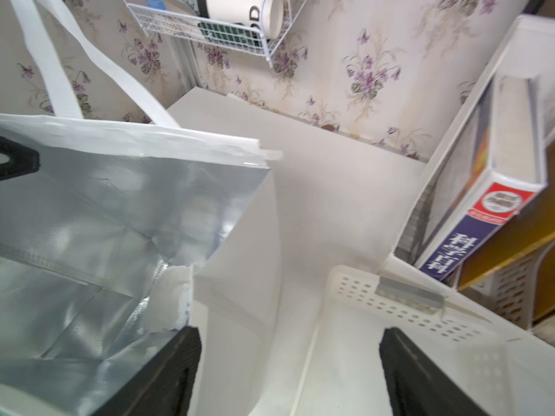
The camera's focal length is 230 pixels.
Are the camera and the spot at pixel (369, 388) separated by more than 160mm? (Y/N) Y
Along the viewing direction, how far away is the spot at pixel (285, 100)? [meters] That's 0.652m.
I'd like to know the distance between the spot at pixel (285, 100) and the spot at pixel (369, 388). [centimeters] About 62.0cm.
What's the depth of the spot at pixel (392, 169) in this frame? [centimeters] The camera is 51.8cm from the spot at pixel (392, 169).
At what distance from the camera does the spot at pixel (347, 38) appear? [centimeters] About 48.3cm from the camera.
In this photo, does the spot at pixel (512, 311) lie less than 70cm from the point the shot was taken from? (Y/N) Y
